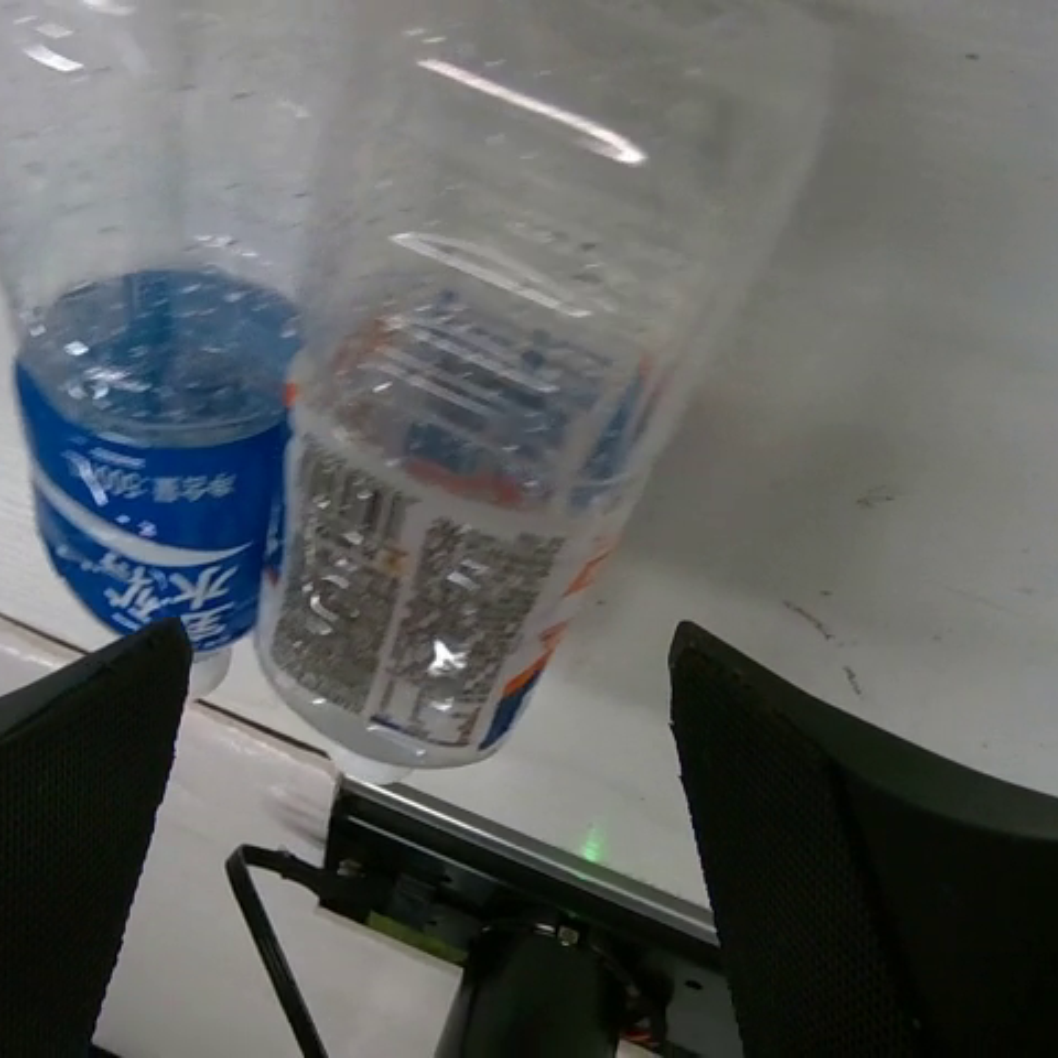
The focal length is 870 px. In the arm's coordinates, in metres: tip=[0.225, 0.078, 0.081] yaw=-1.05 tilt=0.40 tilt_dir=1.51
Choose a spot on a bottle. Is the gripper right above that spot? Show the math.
Bottle: at (430, 589)
Where the gripper would land: (443, 608)
Gap right in the image ~ -0.002 m
Gap up in the image ~ 0.005 m
Image right, in the arm's axes = (cos(yaw), sin(yaw)) = (cos(-1.05), sin(-1.05)) = (0.498, -0.867)
Image up, in the arm's axes = (-sin(yaw), cos(yaw)) = (0.867, 0.498)
Move = gap right * image right + gap up * image up = -0.002 * (0.498, -0.867) + 0.005 * (0.867, 0.498) = (0.003, 0.004) m
Goal = tip + move = (0.225, 0.078) + (0.003, 0.004) = (0.228, 0.082) m
Distance to move = sqrt(0.003**2 + 0.004**2) = 0.005 m
Lined up (within 0.02 m)? 0.005 < 0.02, so yes
